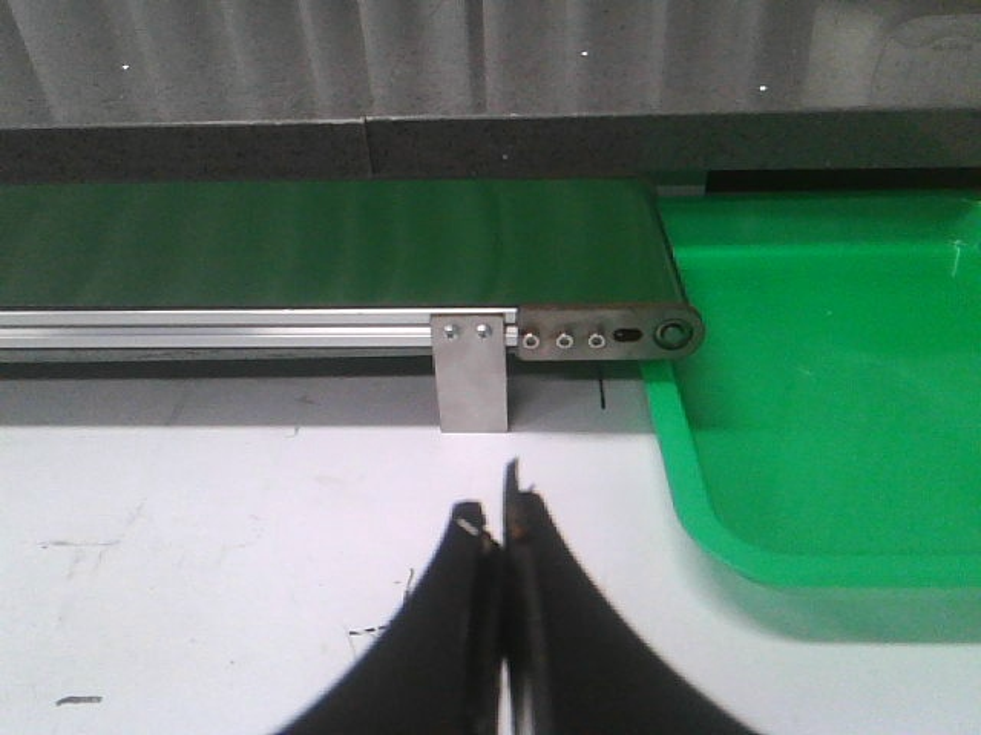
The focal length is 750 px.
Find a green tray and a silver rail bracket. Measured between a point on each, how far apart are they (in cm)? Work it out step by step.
Green tray: pixel (819, 427), depth ≈ 35.9 cm
Silver rail bracket: pixel (468, 340), depth ≈ 33.7 cm
Offset in the image plane ≈ 17.0 cm
Depth offset = 35.9 - 33.7 = 2.2 cm
Total distance = √(offset in the image plane² + depth offset²) = √(17.0² + 2.2²) = 17.1 cm
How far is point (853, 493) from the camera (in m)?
0.324
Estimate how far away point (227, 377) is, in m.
0.415
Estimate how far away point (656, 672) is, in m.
0.069
